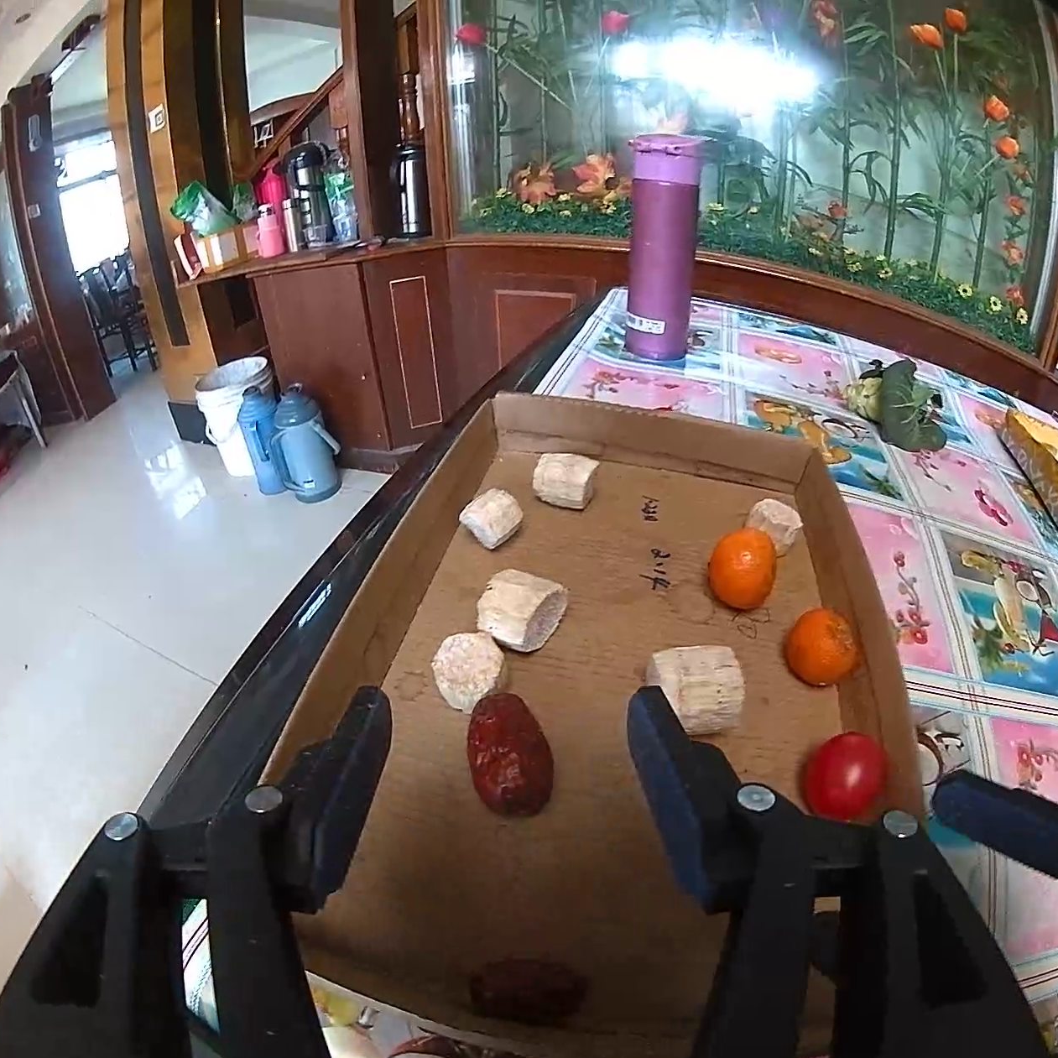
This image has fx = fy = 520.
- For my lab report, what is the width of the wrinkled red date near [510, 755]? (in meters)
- 0.027 m
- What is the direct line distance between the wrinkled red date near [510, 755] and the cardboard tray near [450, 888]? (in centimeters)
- About 5.0 cm apart.
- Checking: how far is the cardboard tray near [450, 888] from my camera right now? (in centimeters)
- Around 14.1 cm.
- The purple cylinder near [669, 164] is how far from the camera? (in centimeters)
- Depth: 32.3 cm.
